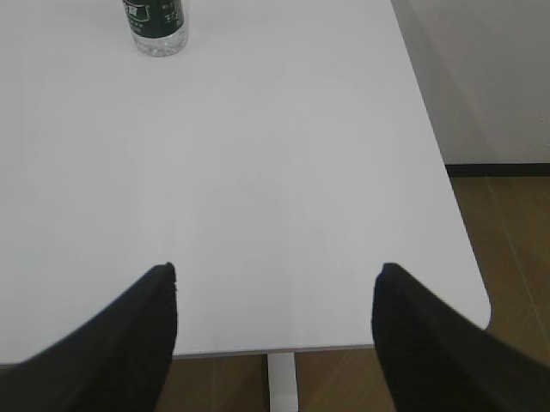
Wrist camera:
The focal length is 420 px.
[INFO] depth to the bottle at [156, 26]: 39.7 cm
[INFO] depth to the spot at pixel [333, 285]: 33.5 cm
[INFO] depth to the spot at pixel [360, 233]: 36.1 cm
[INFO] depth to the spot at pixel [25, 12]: 47.8 cm
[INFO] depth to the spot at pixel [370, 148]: 41.2 cm
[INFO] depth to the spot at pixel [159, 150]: 39.6 cm
